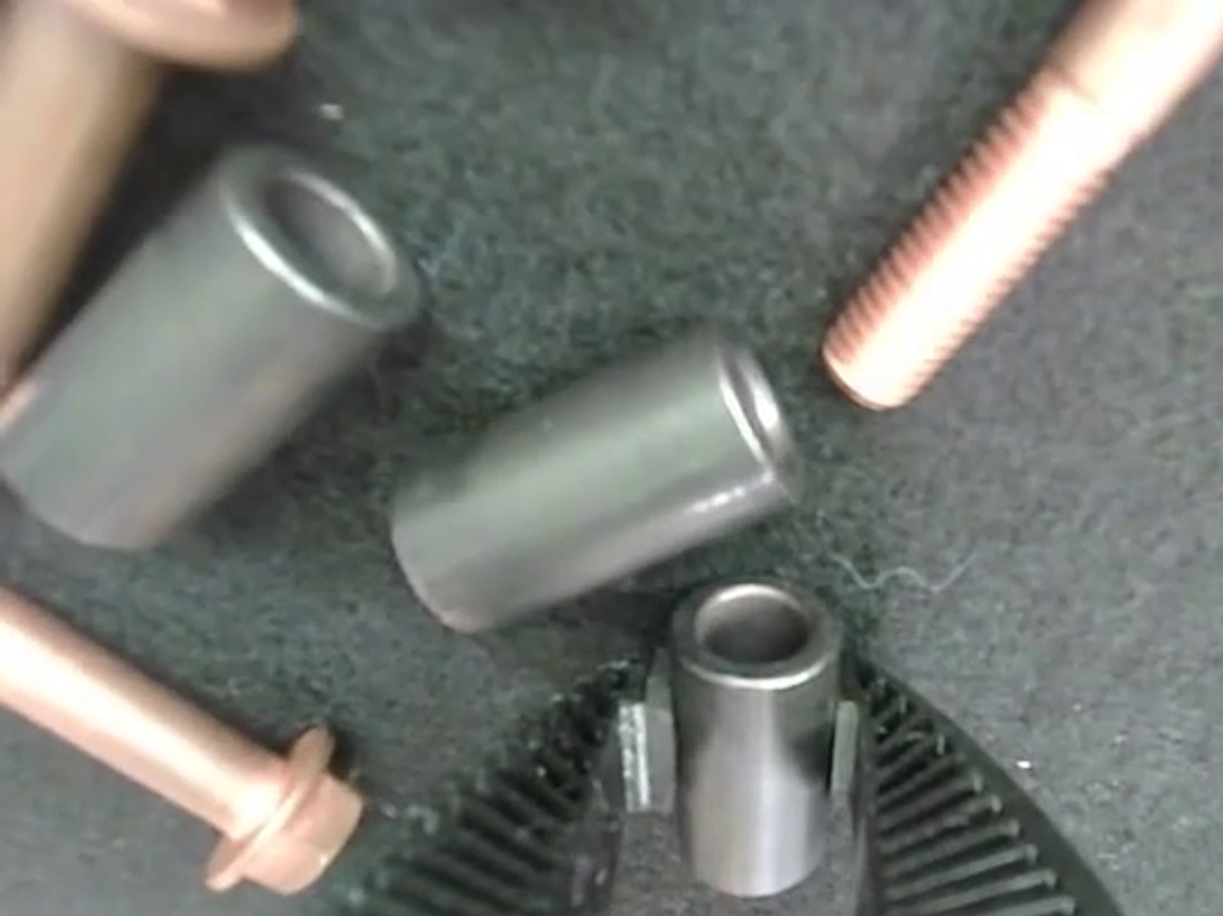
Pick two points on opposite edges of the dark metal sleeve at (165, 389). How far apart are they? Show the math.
Actual span ≈ 4.4 cm
Edges: (40, 515), (356, 199)
Span in pixels = √((356 - 40)² + (515 - 199)²) = 447 px
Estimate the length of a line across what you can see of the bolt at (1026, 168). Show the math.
Actual span ≈ 1.0 cm
Edges: (986, 133), (1076, 213)
Span in pixels = √((1076 - 986)² + (213 - 133)²) = 120 px
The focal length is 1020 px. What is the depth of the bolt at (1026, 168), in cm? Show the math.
Distance = focal length × actual span / span in pixels = 1020 × 1.0 / 120 = 8.5 cm
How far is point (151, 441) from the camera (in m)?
0.093
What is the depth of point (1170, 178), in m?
0.089
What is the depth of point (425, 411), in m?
0.106
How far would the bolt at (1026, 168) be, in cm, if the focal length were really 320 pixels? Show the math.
Distance = focal length × actual span / span in pixels = 320 × 1.0 / 120 = 2.7 cm
